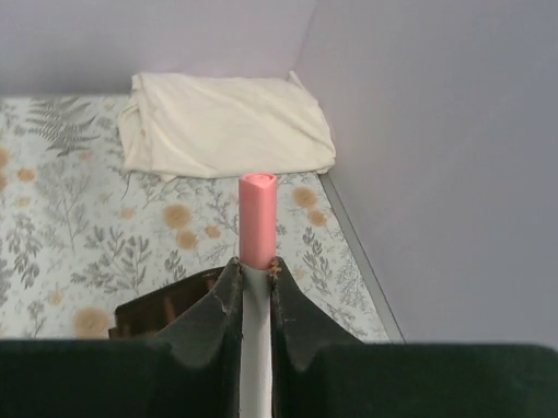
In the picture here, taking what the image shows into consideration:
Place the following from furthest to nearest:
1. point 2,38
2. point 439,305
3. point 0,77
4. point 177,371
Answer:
point 0,77 → point 2,38 → point 439,305 → point 177,371

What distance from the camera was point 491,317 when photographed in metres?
0.476

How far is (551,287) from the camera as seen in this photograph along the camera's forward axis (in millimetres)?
413

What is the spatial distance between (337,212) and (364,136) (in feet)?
0.425

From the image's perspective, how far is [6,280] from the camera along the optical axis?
0.484m

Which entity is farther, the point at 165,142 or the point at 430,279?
the point at 165,142

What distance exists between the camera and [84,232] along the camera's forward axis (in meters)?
0.545

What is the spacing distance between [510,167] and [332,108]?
1.124 feet

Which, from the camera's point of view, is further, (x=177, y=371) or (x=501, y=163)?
(x=501, y=163)

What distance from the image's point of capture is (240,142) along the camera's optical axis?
2.247ft

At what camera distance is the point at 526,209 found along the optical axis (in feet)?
1.407

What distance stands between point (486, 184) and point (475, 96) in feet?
0.313

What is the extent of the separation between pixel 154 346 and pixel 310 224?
0.619m

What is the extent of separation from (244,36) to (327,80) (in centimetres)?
16.2

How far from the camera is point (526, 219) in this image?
1.410ft

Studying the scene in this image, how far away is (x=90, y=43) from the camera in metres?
0.649

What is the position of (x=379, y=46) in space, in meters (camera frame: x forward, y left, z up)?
(0.603, -0.139, 0.226)

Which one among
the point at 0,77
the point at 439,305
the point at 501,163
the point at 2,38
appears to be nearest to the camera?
the point at 501,163

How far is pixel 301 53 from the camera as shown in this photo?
797 millimetres

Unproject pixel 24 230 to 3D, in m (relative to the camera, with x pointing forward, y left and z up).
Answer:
(0.525, 0.320, -0.027)

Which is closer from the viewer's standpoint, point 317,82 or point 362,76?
point 362,76

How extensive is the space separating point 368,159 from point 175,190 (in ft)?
0.950

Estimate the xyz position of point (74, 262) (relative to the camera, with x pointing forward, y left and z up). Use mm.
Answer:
(519, 252, -66)
